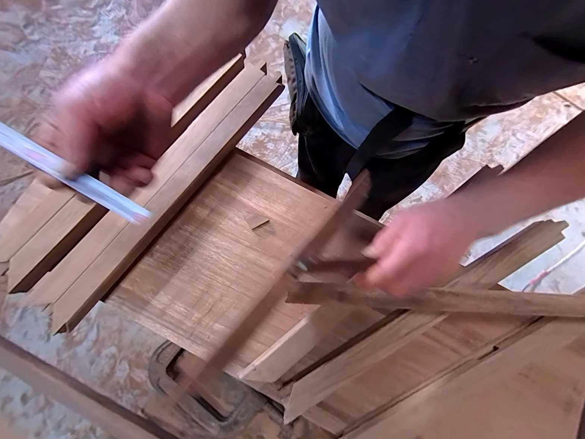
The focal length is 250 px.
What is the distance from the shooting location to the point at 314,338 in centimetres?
33.7

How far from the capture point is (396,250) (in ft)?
0.818

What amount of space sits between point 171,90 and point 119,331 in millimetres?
1170

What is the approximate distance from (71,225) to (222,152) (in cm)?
23.9

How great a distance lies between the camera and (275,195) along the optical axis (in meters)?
0.409

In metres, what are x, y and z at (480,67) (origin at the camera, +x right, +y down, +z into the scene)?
(0.169, -0.137, 0.222)

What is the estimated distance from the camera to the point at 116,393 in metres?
1.037

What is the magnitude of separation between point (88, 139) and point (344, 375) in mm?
387

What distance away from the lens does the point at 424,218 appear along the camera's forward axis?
0.250m

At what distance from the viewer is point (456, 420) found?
33.6 cm

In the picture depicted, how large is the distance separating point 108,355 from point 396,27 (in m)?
1.446

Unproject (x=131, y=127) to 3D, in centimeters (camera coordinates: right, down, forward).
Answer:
(-14.6, -8.4, 22.3)

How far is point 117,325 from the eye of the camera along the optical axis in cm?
103.5

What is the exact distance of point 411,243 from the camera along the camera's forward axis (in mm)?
244

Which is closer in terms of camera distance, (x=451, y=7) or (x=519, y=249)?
(x=451, y=7)

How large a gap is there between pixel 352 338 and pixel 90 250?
398 millimetres

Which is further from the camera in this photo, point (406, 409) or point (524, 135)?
point (524, 135)

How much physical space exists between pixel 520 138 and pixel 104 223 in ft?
5.803

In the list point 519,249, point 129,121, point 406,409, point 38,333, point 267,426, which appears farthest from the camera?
point 38,333

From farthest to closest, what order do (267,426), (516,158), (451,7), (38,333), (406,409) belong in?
(516,158) → (38,333) → (267,426) → (406,409) → (451,7)

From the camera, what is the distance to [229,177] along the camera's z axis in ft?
1.345

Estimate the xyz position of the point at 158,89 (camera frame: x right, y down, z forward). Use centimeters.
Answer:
(-12.7, -12.3, 23.3)
